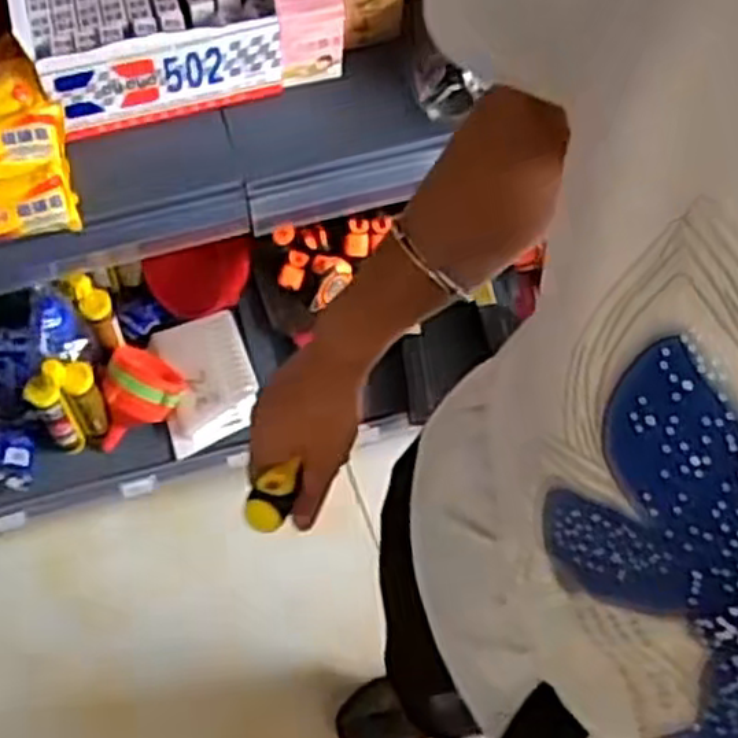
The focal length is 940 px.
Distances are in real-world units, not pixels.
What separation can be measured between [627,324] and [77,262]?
2.469ft

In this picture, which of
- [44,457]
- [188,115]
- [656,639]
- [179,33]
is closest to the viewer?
[656,639]

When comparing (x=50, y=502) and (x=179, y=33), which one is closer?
(x=179, y=33)

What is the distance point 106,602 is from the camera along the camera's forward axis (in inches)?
55.87

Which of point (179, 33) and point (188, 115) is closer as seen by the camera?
point (179, 33)

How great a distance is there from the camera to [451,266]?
0.524 m

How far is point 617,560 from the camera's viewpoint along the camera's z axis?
331 millimetres

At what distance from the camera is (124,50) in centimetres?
87.4

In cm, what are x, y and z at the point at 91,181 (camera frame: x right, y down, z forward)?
(-28.6, -19.3, 92.6)

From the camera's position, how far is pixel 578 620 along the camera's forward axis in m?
0.397

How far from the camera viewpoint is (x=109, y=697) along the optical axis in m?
1.396

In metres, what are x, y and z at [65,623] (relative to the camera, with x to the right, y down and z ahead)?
(-0.463, 0.382, 1.405)

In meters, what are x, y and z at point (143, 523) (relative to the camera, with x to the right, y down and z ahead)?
(-0.349, 0.234, 1.426)

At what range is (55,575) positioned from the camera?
1.409m

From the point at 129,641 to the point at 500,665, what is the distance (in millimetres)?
1038

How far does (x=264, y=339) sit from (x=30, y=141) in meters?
0.642

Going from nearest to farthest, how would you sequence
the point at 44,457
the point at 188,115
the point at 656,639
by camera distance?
the point at 656,639, the point at 188,115, the point at 44,457

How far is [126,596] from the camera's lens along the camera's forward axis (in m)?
1.425

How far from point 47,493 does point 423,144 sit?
786 mm

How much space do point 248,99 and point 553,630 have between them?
2.373 feet

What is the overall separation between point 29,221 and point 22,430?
0.572m

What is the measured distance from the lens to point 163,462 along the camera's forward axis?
1.396 metres

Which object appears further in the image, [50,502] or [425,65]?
[50,502]
